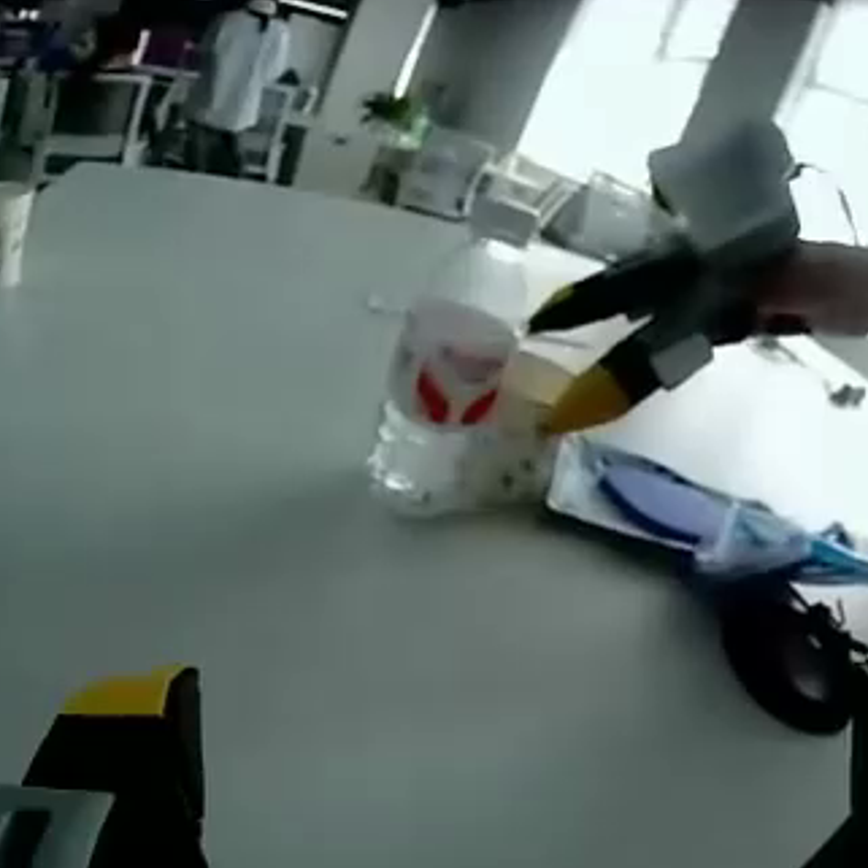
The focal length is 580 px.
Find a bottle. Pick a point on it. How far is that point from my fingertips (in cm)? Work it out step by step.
Where the fingertips would meet: at (500, 651), depth ≈ 12.4 cm
Bottle: at (458, 344), depth ≈ 27.0 cm
Forward = object depth − fingertip depth = 27.0 − 12.4 = 14.6 cm
Right of the fingertips ≈ -2.3 cm
Down from the fingertips ≈ -9.1 cm
Straight-line distance = √(forward² + right² + down²) = √(14.6² + (-2.3)² + (-9.1)²) = 17.4 cm
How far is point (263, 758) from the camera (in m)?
0.17
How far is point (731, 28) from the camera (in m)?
2.81
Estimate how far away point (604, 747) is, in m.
0.23
